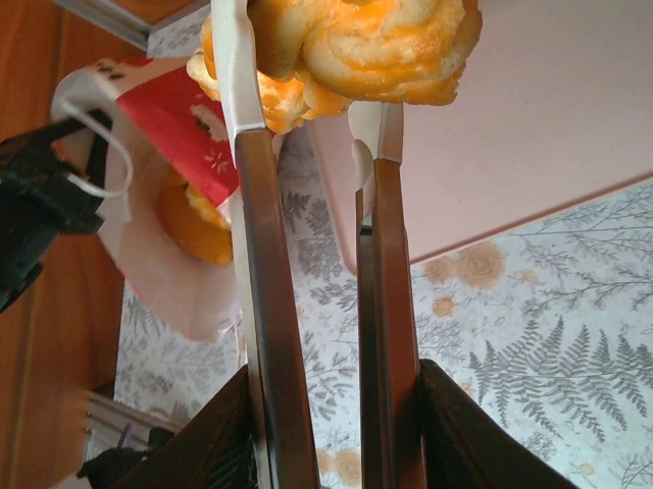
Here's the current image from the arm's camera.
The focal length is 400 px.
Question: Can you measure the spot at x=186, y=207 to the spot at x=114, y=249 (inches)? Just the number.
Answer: 3.5

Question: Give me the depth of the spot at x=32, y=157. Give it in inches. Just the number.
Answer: 9.9

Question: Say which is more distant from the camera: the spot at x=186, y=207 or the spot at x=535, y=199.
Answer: spot at x=186, y=207

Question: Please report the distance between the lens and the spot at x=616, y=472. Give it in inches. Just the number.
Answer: 12.1

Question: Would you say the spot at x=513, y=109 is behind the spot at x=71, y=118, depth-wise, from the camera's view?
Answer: yes

